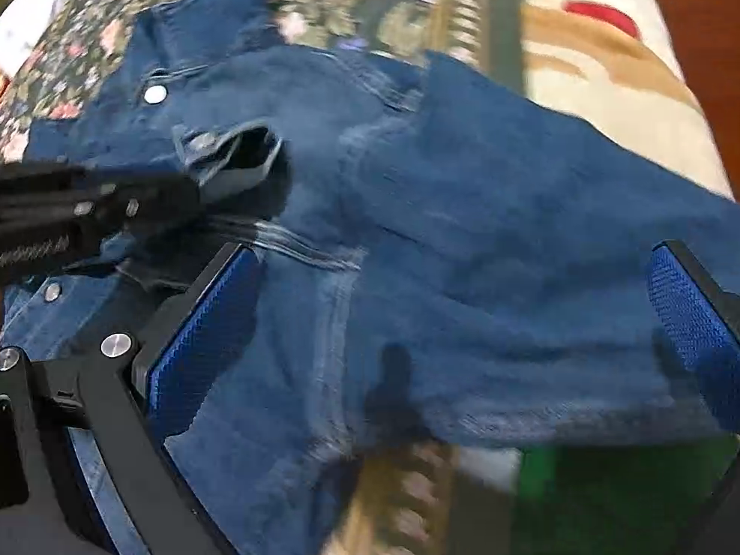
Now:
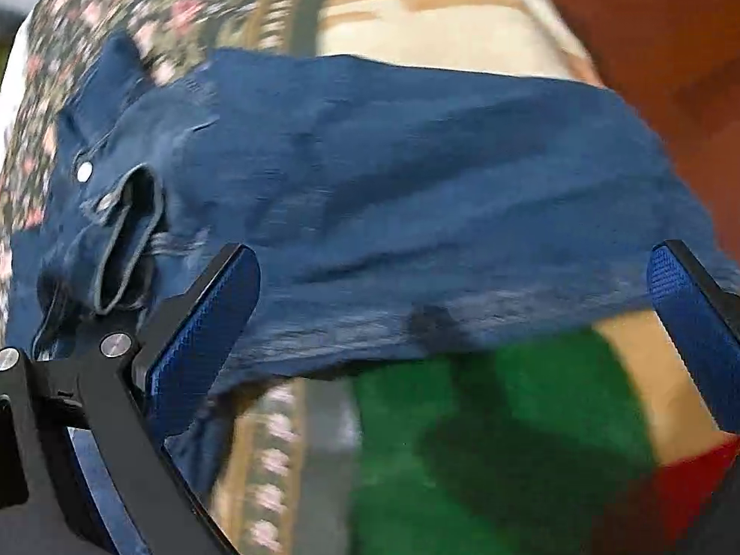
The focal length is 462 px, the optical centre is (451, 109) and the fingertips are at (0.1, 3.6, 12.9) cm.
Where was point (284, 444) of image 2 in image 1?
[422, 505]
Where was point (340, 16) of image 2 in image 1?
[544, 58]
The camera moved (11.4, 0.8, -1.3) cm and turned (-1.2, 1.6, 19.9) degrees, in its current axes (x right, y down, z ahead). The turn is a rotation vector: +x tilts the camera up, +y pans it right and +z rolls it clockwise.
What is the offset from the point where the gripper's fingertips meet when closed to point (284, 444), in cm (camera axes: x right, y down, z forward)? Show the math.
In image 1: (422, 505)
Lens distortion: too large to triangulate
Estimated depth ≈ 15.6 cm
Right of the camera ≈ -7.5 cm
Down from the camera ≈ 15.0 cm
From the fingertips = (right, down, depth) - fingertips = (-7.5, 15.0, 15.6) - (0.1, 3.6, 12.9) = (-7.6, 11.4, 2.7) cm
Is that point where the fingertips would close? no
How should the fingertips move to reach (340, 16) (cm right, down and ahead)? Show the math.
In image 1: (544, 58)
Lens distortion: small
Without the rotation = (544, 58) rotated by (1.2, -1.6, -19.9) degrees = (507, 22)
Parallax in x = 507 - 340 = 167 px
Pixels from centre = 507 - 451 = 56 px
Depth = (focal length × move right - pixels from centre × move ahead) / parallax = (462 × 11.4 - 56 × (-1.3)) / 167 = (5266.8 - (-72.8)) / 167 = 5339.6 / 167 = 32.0 cm
Right of the camera ≈ -8.0 cm
Down from the camera ≈ -6.7 cm
From the fingertips = (right, down, depth) - fingertips = (-8.0, -6.7, 32.0) - (0.1, 3.6, 12.9) = (-8.1, -10.3, 19.1) cm
Is that point where the fingertips would close? no
